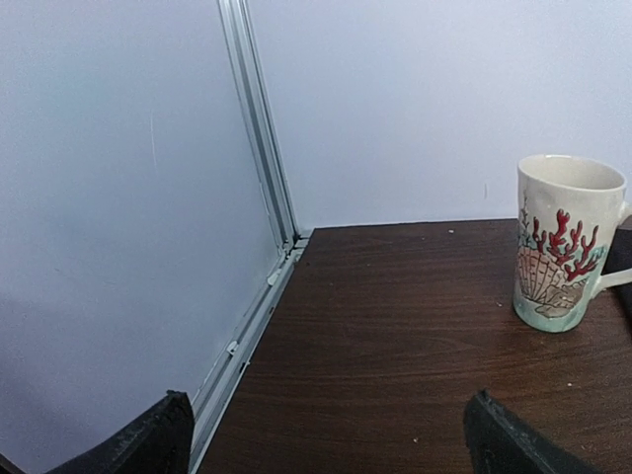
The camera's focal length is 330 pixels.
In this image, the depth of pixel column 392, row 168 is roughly 46.0 cm.
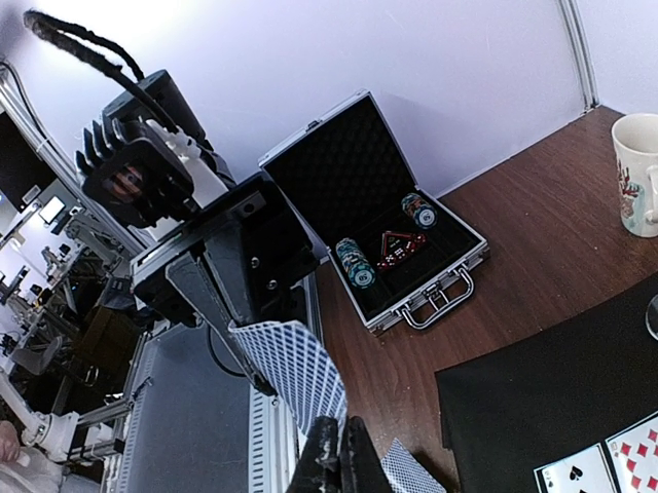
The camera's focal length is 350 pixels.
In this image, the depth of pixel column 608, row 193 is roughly 40.8 cm.
